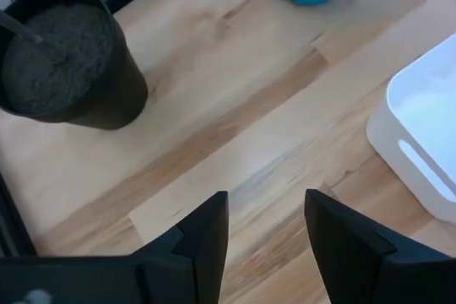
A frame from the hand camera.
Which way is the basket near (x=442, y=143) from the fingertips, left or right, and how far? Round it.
Right by 20 centimeters.
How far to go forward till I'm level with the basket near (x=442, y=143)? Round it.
17 centimeters.
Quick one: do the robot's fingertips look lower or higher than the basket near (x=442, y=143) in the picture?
Lower.
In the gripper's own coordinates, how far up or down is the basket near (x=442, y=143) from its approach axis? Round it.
Down by 3 centimeters.
